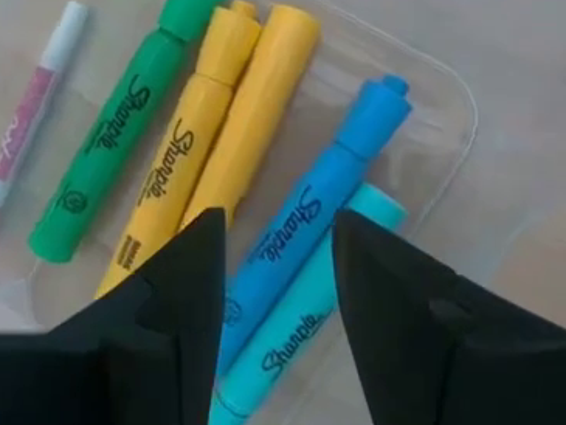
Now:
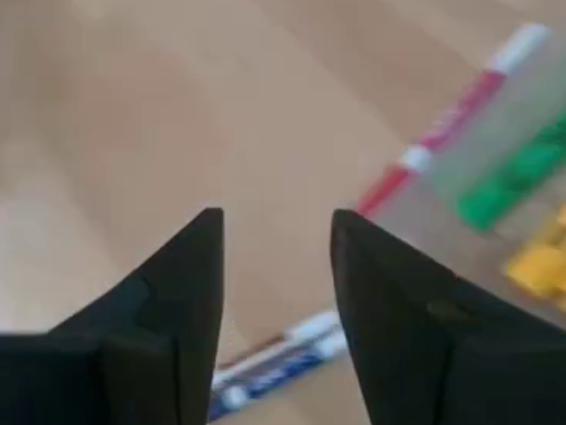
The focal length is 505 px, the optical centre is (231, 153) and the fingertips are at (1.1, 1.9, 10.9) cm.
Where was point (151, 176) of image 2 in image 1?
out of view
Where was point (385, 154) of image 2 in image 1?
out of view
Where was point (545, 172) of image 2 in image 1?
[100, 184]
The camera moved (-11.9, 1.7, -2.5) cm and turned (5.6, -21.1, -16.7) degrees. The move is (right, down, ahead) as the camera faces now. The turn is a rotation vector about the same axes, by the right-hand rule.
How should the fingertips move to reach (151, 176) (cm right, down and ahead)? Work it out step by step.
Same point in image 1: out of view, so can't triangulate
Depth ≈ 34.5 cm
Right of the camera = (x - centre x) · depth / focal length = (151 - 231) · 34.5 / 505 = -5.5 cm
Down from the camera = (y - centre y) · depth / focal length = (176 - 153) · 34.5 / 505 = 1.6 cm
Offset = (right, down, depth) - fingertips = (-5.5, 1.6, 34.5) - (1.1, 1.9, 10.9) = (-6.6, -0.3, 23.6) cm
Between the fingers? no
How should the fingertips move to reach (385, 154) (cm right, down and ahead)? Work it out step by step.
Same point in image 1: out of view, so can't triangulate
Depth ≈ 26.9 cm
Right of the camera = (x - centre x) · depth / focal length = (385 - 231) · 26.9 / 505 = 8.2 cm
Down from the camera = (y - centre y) · depth / focal length = (154 - 153) · 26.9 / 505 = 0.1 cm
Offset = (right, down, depth) - fingertips = (8.2, 0.1, 26.9) - (1.1, 1.9, 10.9) = (7.1, -1.8, 16.0) cm
Between the fingers? no
